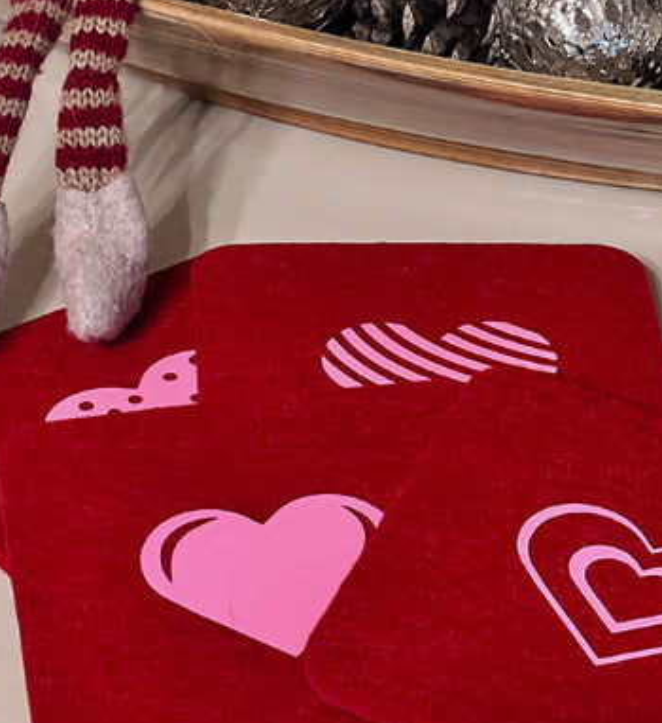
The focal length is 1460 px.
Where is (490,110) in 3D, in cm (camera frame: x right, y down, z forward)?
(6, -9, 54)

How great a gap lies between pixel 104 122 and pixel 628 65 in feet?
0.63

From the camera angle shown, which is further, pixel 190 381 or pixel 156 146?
pixel 156 146

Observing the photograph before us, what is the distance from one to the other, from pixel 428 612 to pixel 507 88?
0.19m

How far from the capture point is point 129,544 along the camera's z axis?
1.48ft

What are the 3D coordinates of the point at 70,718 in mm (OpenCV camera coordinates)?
(-72, 99, 416)

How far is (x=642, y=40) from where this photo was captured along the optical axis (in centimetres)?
52

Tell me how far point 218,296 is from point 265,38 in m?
0.10

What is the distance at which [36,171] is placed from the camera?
0.61 m

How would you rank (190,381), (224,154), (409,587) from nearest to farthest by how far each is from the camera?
(409,587) < (190,381) < (224,154)

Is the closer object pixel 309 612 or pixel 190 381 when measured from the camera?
pixel 309 612

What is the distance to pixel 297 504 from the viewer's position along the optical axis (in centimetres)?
46

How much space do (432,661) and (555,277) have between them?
0.18 metres

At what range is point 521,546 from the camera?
17.5 inches

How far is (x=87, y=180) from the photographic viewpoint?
513 mm

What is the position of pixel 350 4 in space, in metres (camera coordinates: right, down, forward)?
(0.01, -0.14, 0.59)

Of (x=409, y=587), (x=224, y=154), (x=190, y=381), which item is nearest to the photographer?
(x=409, y=587)

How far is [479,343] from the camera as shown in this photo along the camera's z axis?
1.69ft

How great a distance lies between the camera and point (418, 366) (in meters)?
0.51

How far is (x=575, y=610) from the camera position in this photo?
430 millimetres

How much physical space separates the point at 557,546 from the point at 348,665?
3.0 inches

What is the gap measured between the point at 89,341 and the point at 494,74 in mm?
171

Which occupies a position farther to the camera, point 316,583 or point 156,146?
point 156,146
